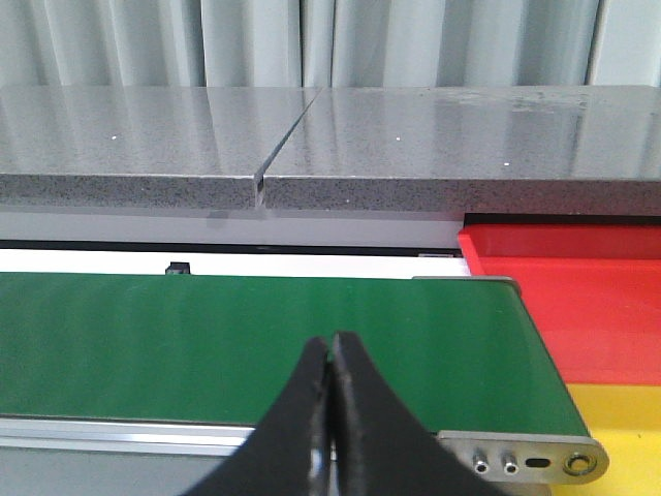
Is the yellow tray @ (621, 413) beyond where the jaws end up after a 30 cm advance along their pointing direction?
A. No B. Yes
A. No
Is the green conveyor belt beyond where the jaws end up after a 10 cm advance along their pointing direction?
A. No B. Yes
B. Yes
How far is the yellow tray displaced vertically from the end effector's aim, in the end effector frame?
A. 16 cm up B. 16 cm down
B. 16 cm down
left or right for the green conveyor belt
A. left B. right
A. left
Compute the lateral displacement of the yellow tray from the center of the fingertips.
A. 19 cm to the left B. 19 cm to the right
B. 19 cm to the right
